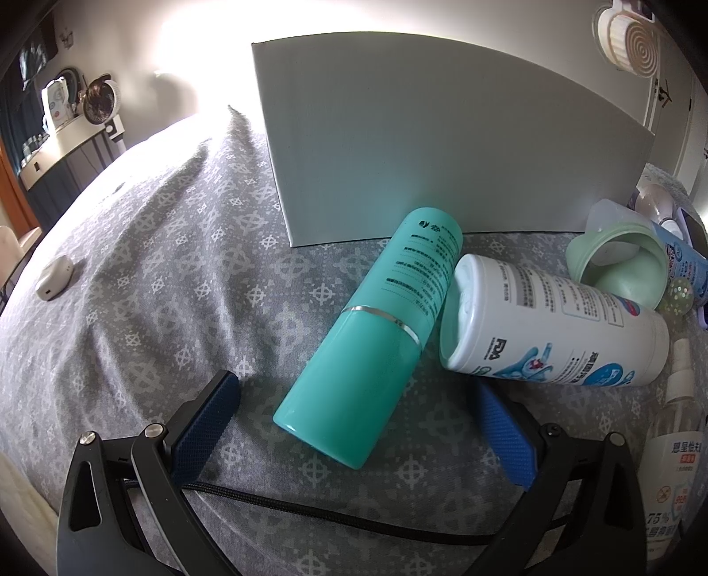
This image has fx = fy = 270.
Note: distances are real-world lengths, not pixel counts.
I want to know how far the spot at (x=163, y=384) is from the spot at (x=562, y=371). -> 173 millimeters
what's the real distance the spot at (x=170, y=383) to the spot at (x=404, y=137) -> 156 millimeters
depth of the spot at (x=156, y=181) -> 235 millimeters
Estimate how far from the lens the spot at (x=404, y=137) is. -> 101 millimeters
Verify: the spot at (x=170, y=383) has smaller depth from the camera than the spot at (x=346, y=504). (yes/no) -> No
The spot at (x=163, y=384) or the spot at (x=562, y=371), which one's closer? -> The spot at (x=562, y=371)
